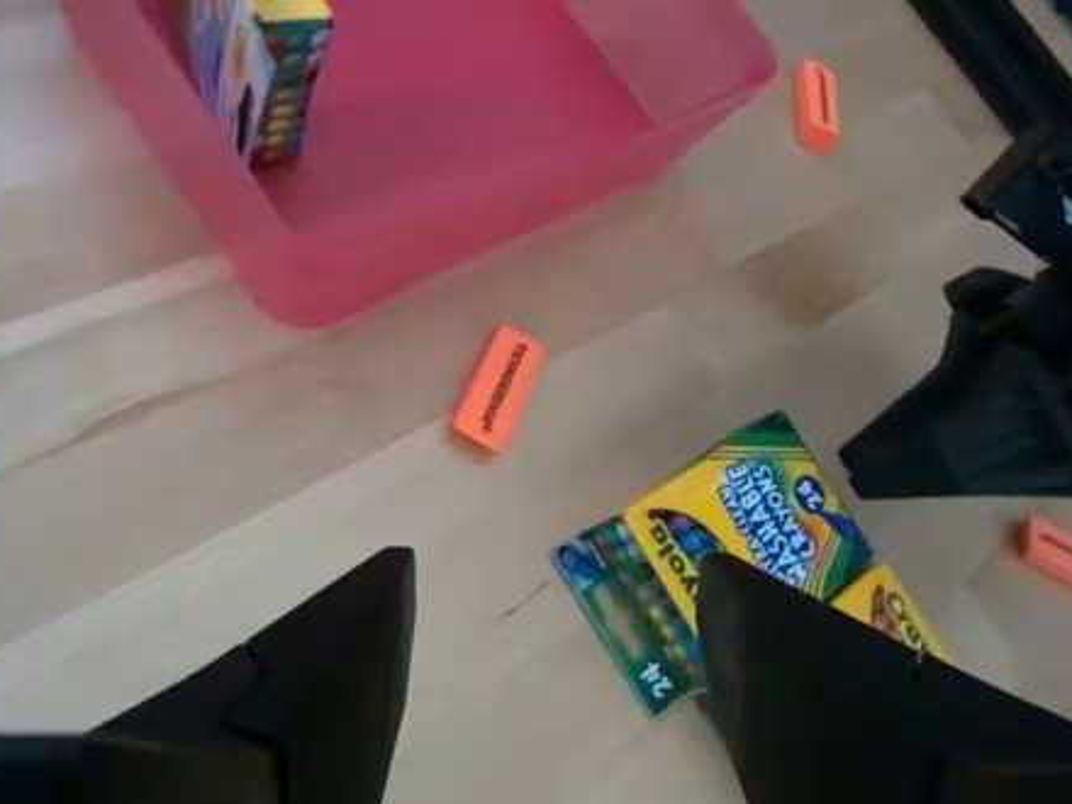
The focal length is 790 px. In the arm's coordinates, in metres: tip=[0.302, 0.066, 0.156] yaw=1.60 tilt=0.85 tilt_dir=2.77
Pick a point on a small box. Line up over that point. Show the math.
Small box: pixel (259, 59)
Spot straight below the gripper: (302, 702)
Gap right in the image ≈ -0.045 m
Gap up in the image ≈ 0.190 m
Image right, in the arm's axes = (cos(yaw), sin(yaw)) = (cos(1.60), sin(1.60)) = (-0.029, 1.000)
Image up, in the arm's axes = (-sin(yaw), cos(yaw)) = (-1.000, -0.029)
Move = gap right · image right + gap up · image up = -0.045 · (-0.029, 1.000) + 0.190 · (-1.000, -0.029) = (-0.189, -0.051) m
Target = tip + move = (0.302, 0.066) + (-0.189, -0.051) = (0.113, 0.015) m
Length of the move = √((-0.189)² + (-0.051)²) = 0.196 m
Lined up already (within 0.02 m)? 0.196 ≥ 0.02, so no
